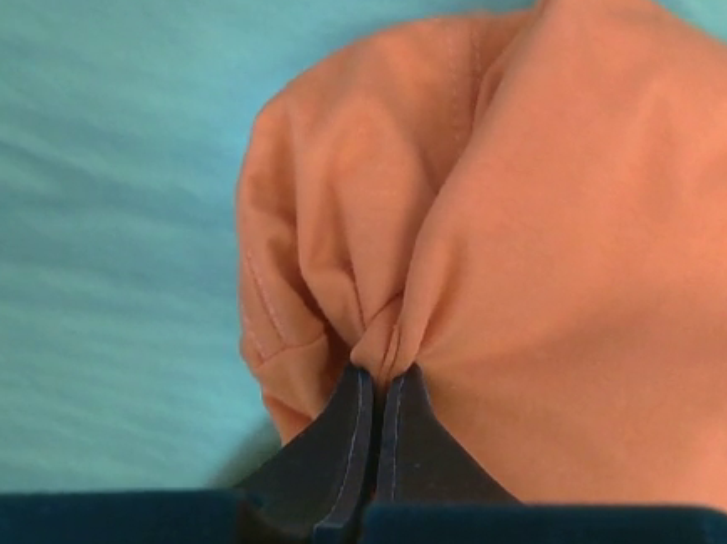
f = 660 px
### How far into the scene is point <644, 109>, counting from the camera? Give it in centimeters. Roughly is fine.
Close to 15 cm.

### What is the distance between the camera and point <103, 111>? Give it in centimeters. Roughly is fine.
The camera is 18 cm from point <103, 111>.

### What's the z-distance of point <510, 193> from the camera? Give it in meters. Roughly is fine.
Close to 0.15 m.

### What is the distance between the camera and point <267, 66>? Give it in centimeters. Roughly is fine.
I'd estimate 17 cm.

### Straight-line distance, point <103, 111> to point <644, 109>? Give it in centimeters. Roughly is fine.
Around 14 cm.

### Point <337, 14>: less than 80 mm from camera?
no

